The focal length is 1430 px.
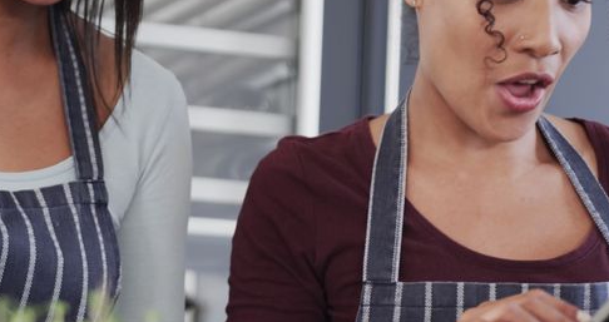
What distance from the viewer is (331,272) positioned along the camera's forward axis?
1.61 metres

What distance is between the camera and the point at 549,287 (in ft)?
5.17

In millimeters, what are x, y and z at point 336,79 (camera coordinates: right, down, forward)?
(63, -161, 2833)

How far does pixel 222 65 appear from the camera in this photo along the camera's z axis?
287 centimetres

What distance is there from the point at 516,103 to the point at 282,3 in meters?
1.37

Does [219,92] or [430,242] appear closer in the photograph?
[430,242]

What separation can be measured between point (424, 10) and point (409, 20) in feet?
1.16

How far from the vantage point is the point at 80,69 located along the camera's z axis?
5.32 ft

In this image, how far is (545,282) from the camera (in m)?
1.58

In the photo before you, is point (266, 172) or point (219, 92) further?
point (219, 92)

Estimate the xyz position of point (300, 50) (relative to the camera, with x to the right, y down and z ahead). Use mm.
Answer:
(-9, -222, 2874)

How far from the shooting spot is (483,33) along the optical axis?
155cm

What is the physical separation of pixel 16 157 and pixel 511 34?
1.79 feet

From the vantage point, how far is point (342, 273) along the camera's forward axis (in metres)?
1.60

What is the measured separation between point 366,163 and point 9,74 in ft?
1.39

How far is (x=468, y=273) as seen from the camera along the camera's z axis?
1.58 meters

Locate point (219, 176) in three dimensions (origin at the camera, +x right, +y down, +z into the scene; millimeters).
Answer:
(-169, 30, 2853)

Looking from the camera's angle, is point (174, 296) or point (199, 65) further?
point (199, 65)

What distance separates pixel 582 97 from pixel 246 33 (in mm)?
732

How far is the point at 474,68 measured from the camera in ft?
5.17

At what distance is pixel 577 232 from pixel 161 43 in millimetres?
1359
